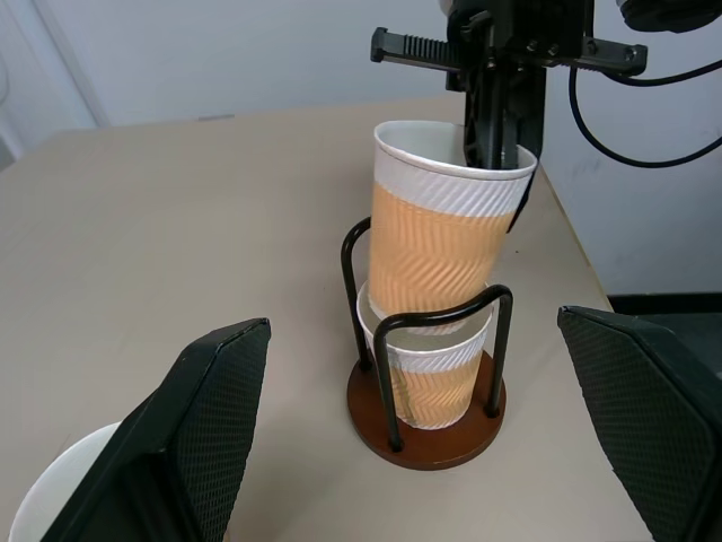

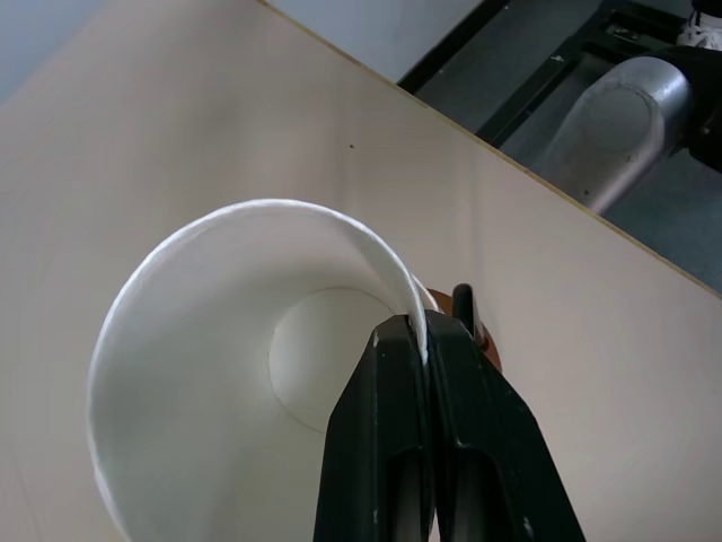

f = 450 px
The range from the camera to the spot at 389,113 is 0.31 m.
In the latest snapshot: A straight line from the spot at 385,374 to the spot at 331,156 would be 0.26 m long.
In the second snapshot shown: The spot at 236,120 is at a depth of 0.34 m.
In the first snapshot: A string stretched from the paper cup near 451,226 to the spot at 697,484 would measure 0.13 m.
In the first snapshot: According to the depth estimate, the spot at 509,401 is 0.28 m from the camera.
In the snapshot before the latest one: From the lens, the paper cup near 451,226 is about 0.18 m away.
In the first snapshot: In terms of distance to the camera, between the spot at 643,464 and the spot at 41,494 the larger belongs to the spot at 41,494.
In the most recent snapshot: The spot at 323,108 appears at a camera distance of 0.33 m.
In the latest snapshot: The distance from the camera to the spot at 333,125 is 0.32 m.
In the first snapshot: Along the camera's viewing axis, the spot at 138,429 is 0.06 m out.
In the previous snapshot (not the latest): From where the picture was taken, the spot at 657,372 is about 0.07 m away.
